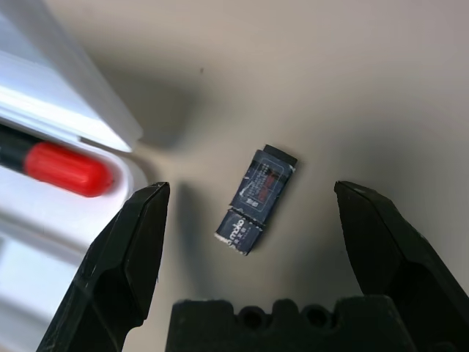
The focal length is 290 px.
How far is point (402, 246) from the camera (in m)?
0.08
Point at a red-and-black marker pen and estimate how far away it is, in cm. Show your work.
Position in the image: (46, 161)
Endpoints: (46, 182), (59, 145)
Size in pixels = √((59 - 46)² + (182 - 145)²) = 39 px
True size ≈ 1.7 cm
Depth = focal length × true size / size in pixels = 290 × 1.7 / 39 = 12.6 cm
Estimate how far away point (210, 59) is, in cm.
14.1
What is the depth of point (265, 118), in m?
0.13
